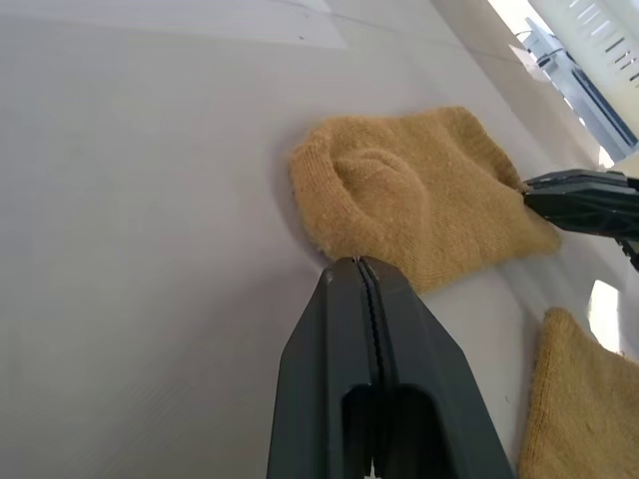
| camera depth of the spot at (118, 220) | 9 centimetres |
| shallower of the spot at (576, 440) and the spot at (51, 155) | The spot at (51, 155) |
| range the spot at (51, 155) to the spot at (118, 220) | 2 centimetres |
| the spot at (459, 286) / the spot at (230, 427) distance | 10 centimetres |
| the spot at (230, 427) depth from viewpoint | 8 centimetres |
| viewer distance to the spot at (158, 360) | 8 centimetres |
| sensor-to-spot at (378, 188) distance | 12 centimetres |
